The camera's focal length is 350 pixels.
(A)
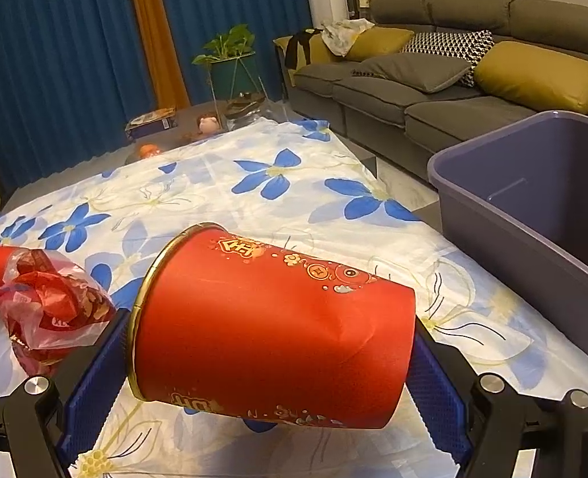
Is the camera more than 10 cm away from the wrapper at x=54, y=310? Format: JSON {"answer": true}
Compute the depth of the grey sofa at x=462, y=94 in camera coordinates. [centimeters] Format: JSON {"answer_cm": 144.3}
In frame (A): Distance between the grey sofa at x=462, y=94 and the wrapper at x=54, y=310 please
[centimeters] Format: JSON {"answer_cm": 175.0}
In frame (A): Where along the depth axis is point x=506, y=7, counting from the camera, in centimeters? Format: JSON {"answer_cm": 130.8}
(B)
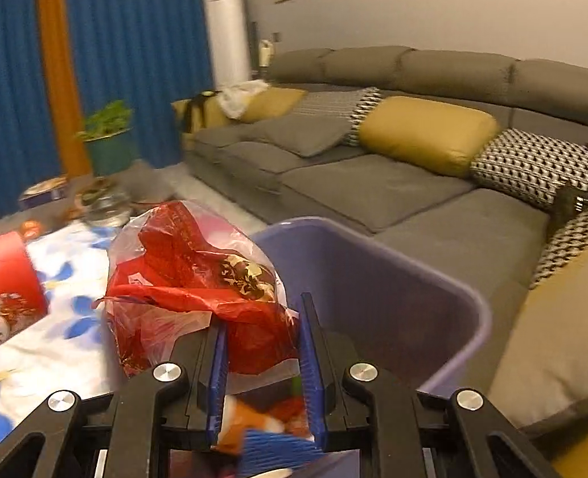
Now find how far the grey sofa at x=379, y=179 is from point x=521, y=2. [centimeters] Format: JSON {"answer_cm": 115.9}
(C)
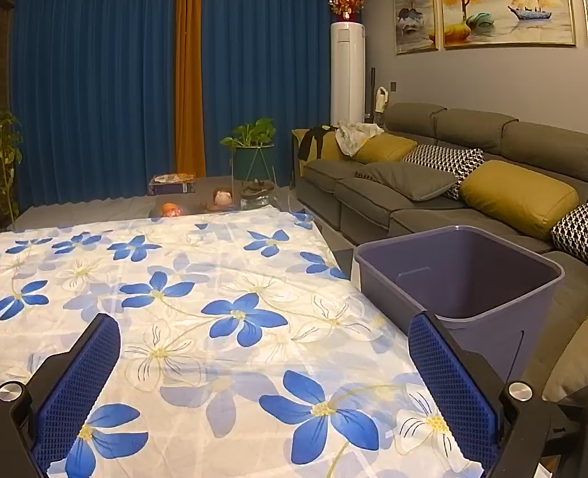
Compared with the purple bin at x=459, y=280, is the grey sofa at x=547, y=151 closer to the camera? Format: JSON {"answer": false}
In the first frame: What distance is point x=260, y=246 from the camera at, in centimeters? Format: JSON {"answer_cm": 12.2}
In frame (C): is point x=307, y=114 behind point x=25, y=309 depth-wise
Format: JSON {"answer": true}
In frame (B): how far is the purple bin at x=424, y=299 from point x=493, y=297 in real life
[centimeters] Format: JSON {"answer_cm": 52.5}
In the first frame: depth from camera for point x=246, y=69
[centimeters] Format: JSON {"answer_cm": 112.3}
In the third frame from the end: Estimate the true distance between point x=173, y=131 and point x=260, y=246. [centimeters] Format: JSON {"answer_cm": 146.9}
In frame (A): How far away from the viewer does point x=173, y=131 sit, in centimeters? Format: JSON {"answer_cm": 141.8}
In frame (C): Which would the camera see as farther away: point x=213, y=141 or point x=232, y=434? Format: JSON {"answer": "point x=213, y=141"}
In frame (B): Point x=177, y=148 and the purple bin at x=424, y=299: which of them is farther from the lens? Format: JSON {"answer": "point x=177, y=148"}
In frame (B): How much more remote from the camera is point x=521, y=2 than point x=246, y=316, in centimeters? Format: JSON {"answer_cm": 100.0}
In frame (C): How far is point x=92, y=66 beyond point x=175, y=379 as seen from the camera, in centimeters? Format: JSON {"answer_cm": 229.8}
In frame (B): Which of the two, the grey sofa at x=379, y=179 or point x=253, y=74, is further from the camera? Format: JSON {"answer": "point x=253, y=74"}
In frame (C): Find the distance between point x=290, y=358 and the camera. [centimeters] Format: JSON {"answer_cm": 34.5}
